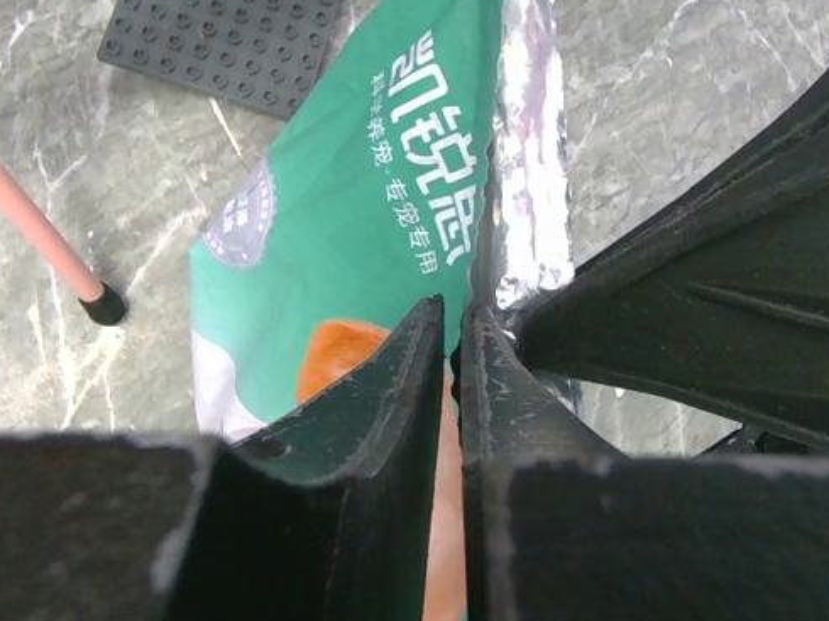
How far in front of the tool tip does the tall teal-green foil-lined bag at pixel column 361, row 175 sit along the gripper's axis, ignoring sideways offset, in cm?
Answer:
5.2 centimeters
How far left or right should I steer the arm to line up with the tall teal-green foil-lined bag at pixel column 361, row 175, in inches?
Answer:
1.1 inches to the left
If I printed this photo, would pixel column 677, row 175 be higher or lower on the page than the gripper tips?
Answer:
higher
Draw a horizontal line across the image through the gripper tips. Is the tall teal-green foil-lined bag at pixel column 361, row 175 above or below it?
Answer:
above
